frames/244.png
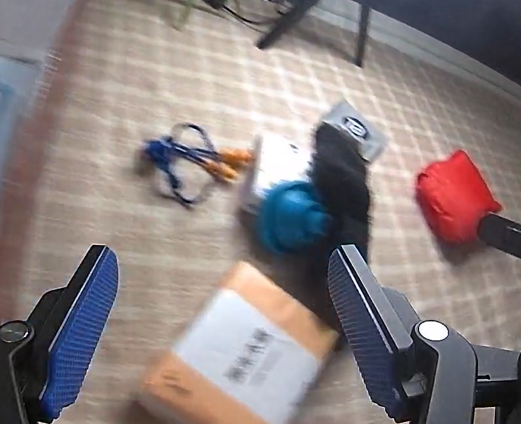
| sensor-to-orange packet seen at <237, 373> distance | 0.22 m |
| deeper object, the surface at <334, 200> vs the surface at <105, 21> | the surface at <105, 21> |
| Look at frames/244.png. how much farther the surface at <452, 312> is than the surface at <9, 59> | 0.13 m |
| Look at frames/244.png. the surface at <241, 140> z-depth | 0.37 m |
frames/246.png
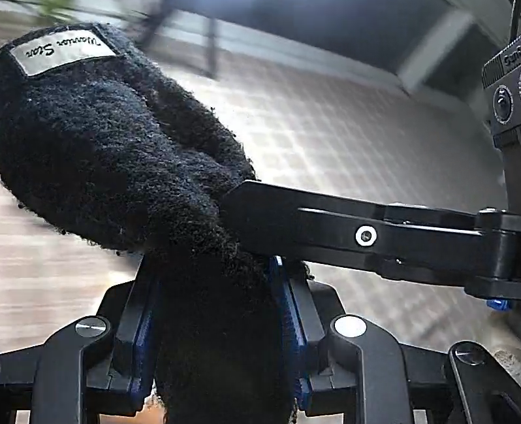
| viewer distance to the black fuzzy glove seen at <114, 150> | 0.11 m |
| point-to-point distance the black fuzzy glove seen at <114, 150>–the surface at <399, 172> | 0.75 m |
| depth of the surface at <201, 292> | 0.10 m |
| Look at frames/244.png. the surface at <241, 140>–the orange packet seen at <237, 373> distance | 0.22 m |
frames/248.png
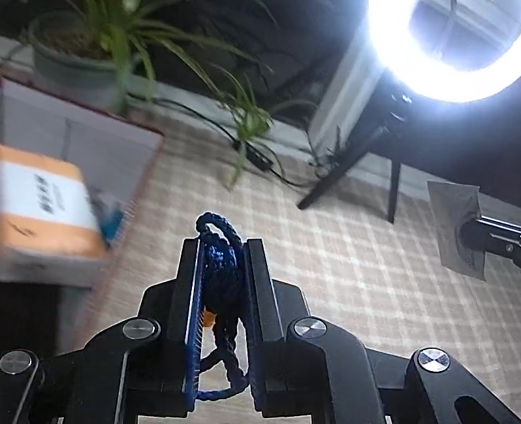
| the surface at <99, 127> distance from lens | 0.37 m |
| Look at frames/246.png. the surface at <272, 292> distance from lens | 0.11 m |
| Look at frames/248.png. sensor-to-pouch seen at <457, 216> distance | 0.27 m |
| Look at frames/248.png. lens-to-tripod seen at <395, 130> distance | 0.52 m |
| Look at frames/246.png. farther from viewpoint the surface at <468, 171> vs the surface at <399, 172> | the surface at <468, 171> |
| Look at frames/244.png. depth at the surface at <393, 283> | 0.37 m |
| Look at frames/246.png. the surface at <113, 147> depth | 0.11 m |
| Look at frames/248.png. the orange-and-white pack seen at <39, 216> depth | 0.26 m |
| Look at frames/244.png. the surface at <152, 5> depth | 0.41 m |
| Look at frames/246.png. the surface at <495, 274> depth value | 0.07 m |
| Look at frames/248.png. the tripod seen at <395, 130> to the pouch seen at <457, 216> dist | 0.28 m |
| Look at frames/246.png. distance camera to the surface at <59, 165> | 0.11 m |
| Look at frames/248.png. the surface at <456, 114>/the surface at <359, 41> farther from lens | the surface at <456, 114> |
